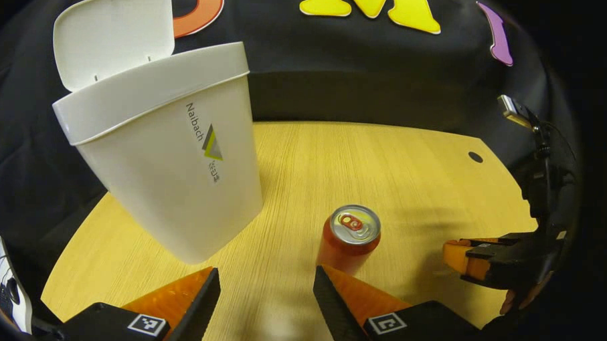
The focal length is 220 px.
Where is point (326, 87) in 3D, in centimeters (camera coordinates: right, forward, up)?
(6.2, 48.1, 22.6)

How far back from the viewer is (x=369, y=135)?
0.56 meters

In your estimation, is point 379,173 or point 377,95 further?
point 377,95

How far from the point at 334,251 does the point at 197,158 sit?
0.564 feet

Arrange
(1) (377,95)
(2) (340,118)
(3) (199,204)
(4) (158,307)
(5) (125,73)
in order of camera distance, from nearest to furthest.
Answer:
(4) (158,307) < (5) (125,73) < (3) (199,204) < (1) (377,95) < (2) (340,118)

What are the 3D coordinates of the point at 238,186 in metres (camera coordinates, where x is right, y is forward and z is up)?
(-0.085, 0.270, -0.024)

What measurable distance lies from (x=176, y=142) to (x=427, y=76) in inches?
22.22

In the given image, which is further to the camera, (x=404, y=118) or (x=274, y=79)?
(x=404, y=118)

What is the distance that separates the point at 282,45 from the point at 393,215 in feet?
1.47

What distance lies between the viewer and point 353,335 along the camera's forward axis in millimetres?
64

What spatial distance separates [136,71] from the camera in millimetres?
103

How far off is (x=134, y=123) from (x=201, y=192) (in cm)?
11.8

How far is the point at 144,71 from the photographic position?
0.11 metres

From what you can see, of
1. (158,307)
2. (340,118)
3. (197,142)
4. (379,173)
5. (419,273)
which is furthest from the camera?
(340,118)

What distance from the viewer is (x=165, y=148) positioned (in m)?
0.16

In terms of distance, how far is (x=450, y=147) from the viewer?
1.816 feet

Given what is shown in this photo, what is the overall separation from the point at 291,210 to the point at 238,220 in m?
0.10

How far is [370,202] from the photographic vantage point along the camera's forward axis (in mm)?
369

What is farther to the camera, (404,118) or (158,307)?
(404,118)

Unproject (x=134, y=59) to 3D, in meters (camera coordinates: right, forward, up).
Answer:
(-0.231, 0.196, 0.193)

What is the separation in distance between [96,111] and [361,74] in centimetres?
50.0

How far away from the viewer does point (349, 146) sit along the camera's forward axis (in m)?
0.52

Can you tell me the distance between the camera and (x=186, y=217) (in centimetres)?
20.7
